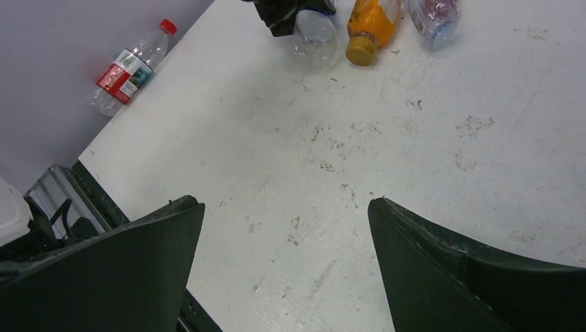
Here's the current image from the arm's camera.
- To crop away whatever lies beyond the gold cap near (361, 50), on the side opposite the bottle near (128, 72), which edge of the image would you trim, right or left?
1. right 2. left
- 1
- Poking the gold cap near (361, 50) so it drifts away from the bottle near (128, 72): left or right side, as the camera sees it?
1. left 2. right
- 1
